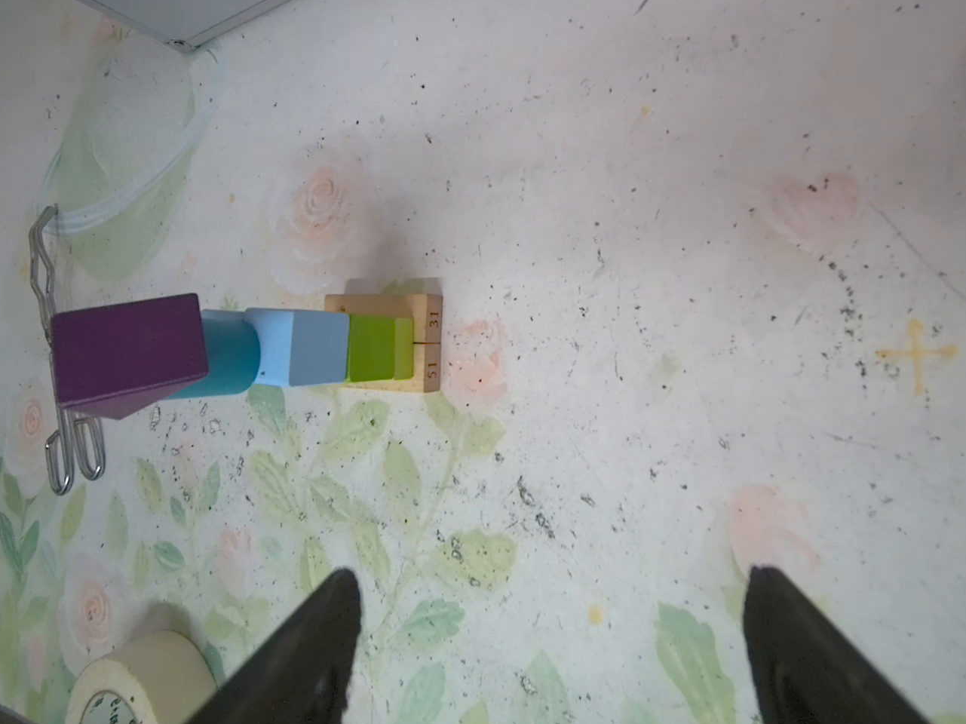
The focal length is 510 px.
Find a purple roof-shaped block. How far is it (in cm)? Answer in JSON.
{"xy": [127, 348], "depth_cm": 16.7}
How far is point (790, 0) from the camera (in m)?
0.22
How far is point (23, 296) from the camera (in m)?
0.48
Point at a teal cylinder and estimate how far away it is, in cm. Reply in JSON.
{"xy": [232, 345], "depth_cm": 20.0}
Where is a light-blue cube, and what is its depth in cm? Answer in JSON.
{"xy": [303, 335], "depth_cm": 20.9}
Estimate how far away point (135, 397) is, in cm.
17.1
